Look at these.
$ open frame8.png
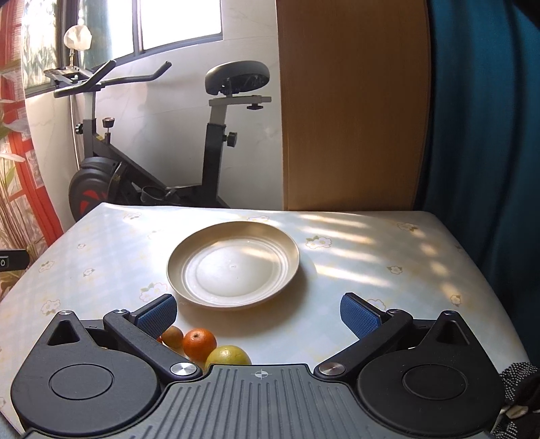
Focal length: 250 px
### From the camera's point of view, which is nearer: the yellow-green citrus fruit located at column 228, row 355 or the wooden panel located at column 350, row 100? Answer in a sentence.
Pretty sure it's the yellow-green citrus fruit.

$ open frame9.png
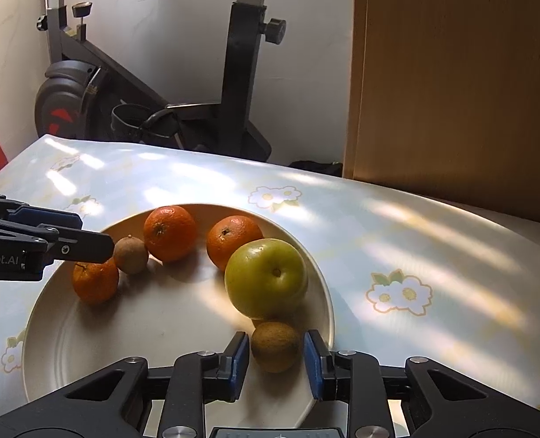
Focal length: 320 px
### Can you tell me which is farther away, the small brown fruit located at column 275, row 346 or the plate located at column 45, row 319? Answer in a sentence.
That's the plate.

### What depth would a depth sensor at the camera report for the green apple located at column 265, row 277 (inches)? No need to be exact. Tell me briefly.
Around 7 inches.

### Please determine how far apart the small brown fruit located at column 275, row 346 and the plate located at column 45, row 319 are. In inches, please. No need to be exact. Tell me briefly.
Close to 6 inches.

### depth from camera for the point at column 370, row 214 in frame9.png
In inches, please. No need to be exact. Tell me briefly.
11 inches.

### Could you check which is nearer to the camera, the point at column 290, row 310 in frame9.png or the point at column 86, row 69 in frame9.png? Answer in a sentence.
It looks like the point at column 290, row 310 in frame9.png is nearer.

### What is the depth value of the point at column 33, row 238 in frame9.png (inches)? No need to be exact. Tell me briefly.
5 inches from the camera.

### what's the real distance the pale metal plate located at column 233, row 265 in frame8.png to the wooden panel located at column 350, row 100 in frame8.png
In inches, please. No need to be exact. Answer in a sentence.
They're about 15 inches apart.

